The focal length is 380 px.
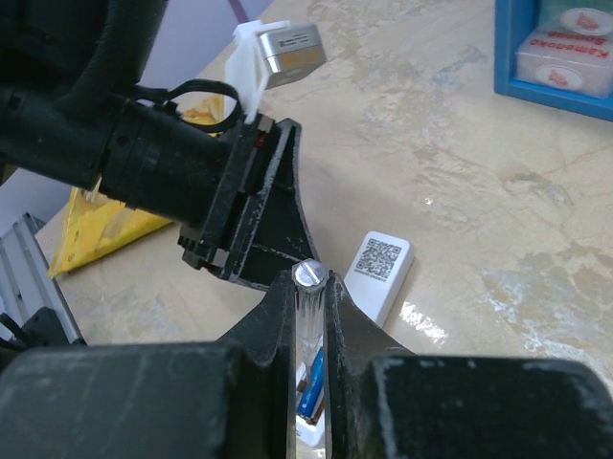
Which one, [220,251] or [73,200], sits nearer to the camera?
[220,251]

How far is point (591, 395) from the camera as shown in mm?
32

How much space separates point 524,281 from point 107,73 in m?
0.26

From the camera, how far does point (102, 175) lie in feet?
0.61

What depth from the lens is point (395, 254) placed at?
26.4 cm

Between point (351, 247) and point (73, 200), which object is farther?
point (73, 200)

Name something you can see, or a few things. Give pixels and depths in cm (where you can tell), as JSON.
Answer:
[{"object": "remote", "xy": [381, 267], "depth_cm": 26.3}, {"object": "thin grey stick", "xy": [308, 274], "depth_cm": 13.5}, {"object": "blue battery", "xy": [316, 379]}]

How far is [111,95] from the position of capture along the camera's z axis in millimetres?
184

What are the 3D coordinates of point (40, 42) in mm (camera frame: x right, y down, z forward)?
(-111, -78, 151)

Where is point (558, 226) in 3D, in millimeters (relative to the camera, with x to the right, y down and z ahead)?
(166, -6, 253)

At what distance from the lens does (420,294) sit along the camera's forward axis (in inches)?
10.47

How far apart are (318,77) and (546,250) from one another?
304 mm

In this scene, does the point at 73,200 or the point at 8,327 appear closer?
the point at 8,327

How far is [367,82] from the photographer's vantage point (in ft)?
1.30

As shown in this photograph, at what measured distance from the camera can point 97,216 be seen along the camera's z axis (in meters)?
0.44

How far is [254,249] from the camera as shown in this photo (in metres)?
0.21

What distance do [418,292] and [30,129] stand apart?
0.792 ft

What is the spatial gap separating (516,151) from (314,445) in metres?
0.26
